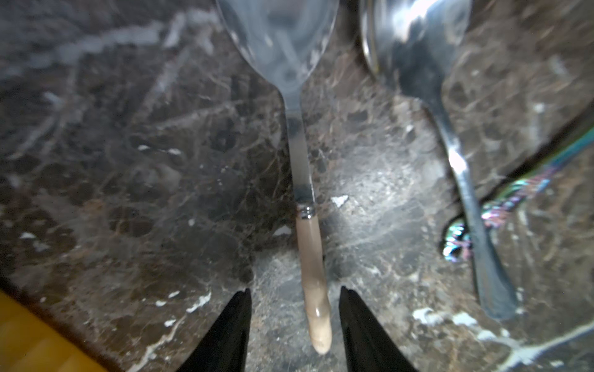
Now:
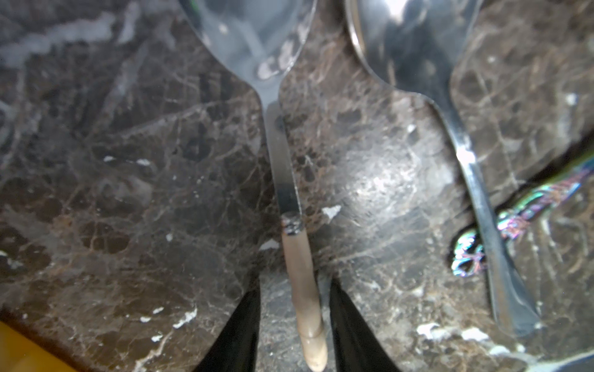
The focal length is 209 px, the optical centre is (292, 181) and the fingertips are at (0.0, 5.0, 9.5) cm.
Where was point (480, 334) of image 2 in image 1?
[469, 319]
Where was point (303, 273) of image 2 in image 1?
[313, 255]
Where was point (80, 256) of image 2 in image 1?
[105, 240]
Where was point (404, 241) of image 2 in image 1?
[402, 229]
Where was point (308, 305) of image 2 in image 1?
[317, 285]
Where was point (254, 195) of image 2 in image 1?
[271, 184]
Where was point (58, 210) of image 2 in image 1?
[90, 195]
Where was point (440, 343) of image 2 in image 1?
[433, 328]
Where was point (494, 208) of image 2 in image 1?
[479, 200]
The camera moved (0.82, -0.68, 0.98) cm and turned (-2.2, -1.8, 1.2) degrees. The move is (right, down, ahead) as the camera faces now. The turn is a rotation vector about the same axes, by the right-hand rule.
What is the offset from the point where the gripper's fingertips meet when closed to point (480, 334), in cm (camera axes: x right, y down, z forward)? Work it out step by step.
Same point in image 1: (469, 319)
Lens distortion: small
Without the rotation = (469, 319) rotated by (2.2, 1.8, -1.2) degrees = (479, 308)
Disparity in y = 308 − 334 = -26 px
Pixels from centre = 308 − 181 = 127 px
Depth = (focal length × move down − pixels from centre × move ahead) ÷ disparity = (209 × (-0.68) − 127 × 0.98) ÷ (-26) = (-142.12 − 124.46) ÷ (-26) = -266.58 ÷ (-26) = 10.3 cm
Right of the camera ≈ 9.4 cm
Down from the camera ≈ 7.2 cm
Offset = (right, down, depth) − fingertips = (9.4, 7.2, 10.3) − (0.0, 5.0, 9.5) = (9.4, 2.2, 0.8) cm
If I closed now, would that point be between the fingertips? no
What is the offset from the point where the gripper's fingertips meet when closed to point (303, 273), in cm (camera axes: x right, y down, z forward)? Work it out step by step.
Same point in image 1: (313, 255)
Lens distortion: small
Without the rotation = (313, 255) rotated by (2.2, 1.8, -1.2) degrees = (321, 246)
Disparity in y = 246 − 273 = -27 px
Pixels from centre = 246 − 181 = 65 px
Depth = (focal length × move down − pixels from centre × move ahead) ÷ disparity = (209 × (-0.68) − 65 × 0.98) ÷ (-27) = (-142.12 − 63.7) ÷ (-27) = -205.82 ÷ (-27) = 7.6 cm
Right of the camera ≈ 0.4 cm
Down from the camera ≈ 3.2 cm
Offset = (right, down, depth) − fingertips = (0.4, 3.2, 7.6) − (0.0, 5.0, 9.5) = (0.4, -1.8, -1.9) cm
If I closed now, would that point be between the fingertips? no
